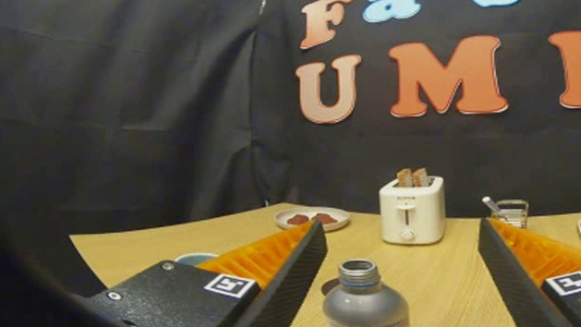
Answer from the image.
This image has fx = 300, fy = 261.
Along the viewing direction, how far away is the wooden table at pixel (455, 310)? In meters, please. 0.332 meters.
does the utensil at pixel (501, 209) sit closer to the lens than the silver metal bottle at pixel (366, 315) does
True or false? False.
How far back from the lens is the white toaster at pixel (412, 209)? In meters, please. 0.589 meters.
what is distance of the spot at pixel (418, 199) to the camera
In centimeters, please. 58.0 centimeters.
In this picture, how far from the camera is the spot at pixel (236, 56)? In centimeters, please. 128.1 centimeters.
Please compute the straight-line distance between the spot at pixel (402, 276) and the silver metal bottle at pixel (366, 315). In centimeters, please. 32.2 centimeters.
